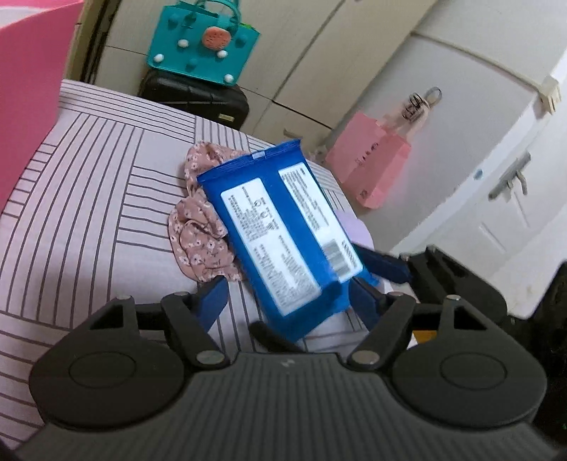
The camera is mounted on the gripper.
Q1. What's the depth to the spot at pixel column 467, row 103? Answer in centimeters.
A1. 64.5 centimeters

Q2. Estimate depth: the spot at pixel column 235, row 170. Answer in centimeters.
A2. 18.2 centimeters

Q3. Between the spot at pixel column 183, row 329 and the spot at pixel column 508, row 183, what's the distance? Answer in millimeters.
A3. 963 millimeters

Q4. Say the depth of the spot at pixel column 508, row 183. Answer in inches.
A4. 25.1 inches

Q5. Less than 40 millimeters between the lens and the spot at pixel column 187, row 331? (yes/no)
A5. no

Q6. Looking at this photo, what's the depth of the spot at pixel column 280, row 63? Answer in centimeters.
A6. 87.6 centimeters

